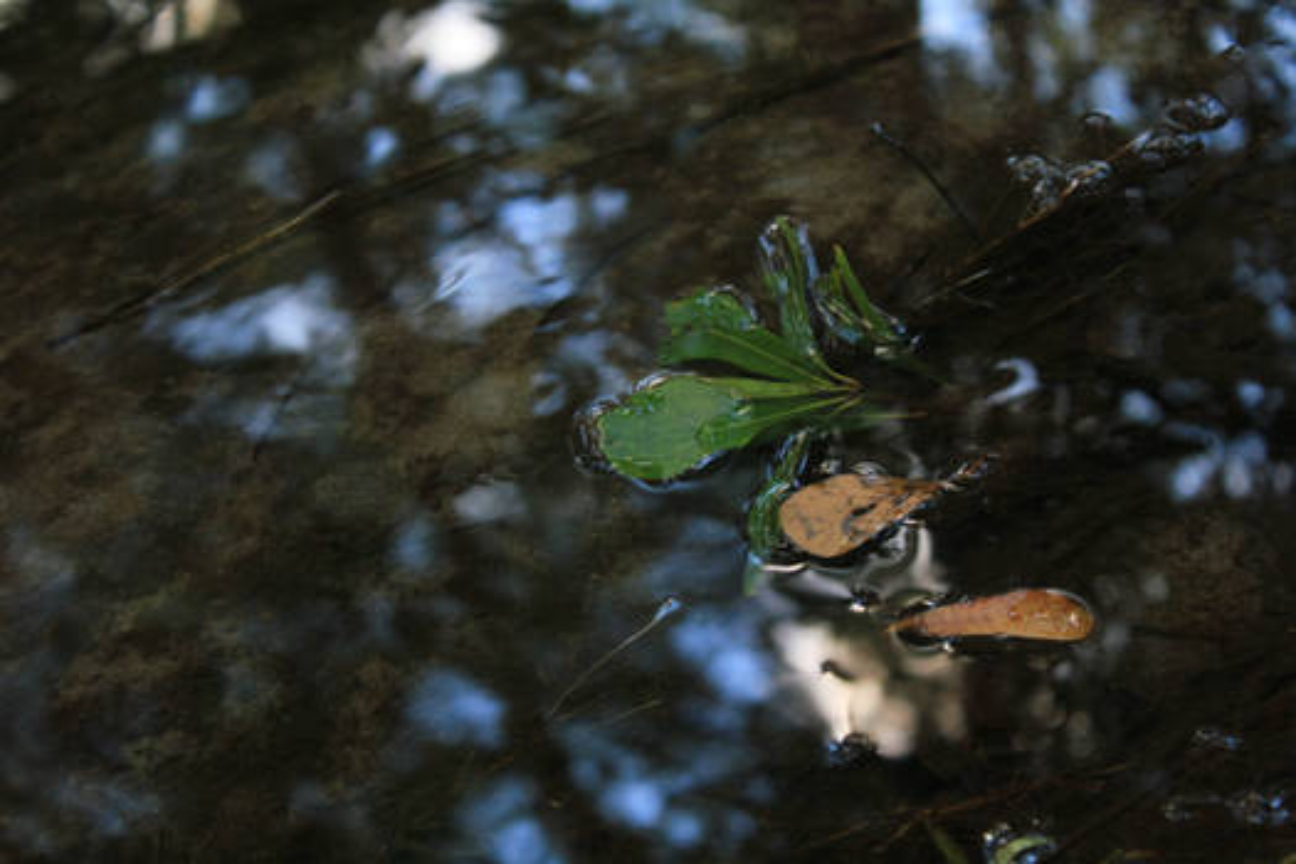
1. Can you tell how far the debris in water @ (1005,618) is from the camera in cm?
30.3 centimeters, roughly.
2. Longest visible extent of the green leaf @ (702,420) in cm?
Roughly 6.1 centimeters.
